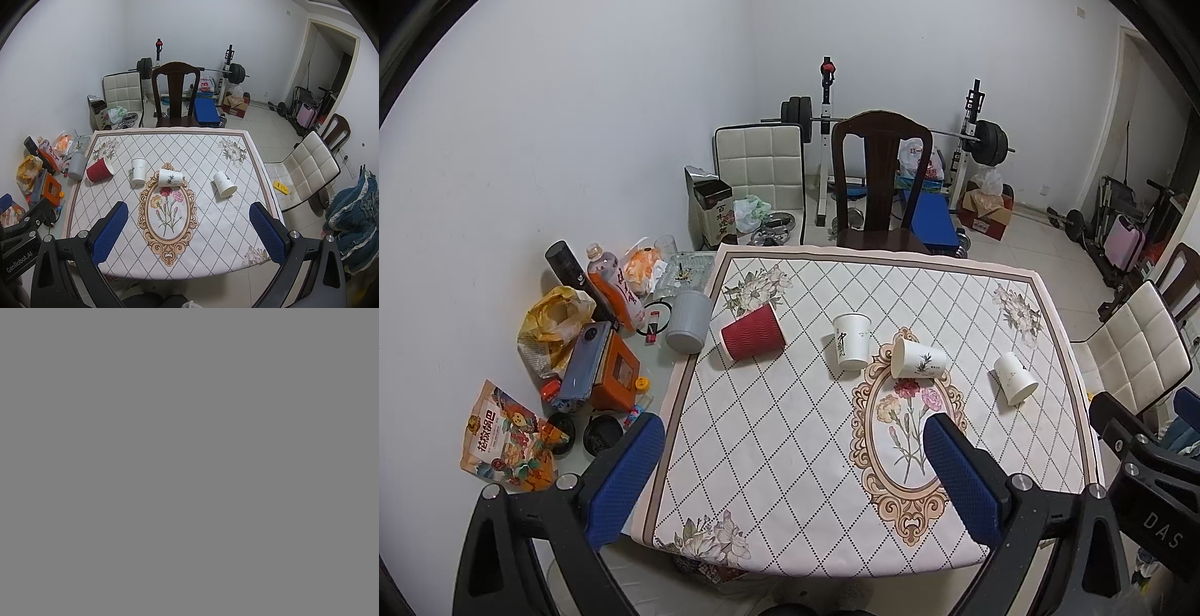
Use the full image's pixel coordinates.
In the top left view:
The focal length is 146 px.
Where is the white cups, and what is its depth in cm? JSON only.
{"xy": [170, 178], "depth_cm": 53.7}
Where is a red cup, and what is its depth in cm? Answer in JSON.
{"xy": [99, 169], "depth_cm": 51.8}
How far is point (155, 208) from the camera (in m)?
0.519
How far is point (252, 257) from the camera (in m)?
0.415
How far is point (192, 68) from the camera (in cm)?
109.8
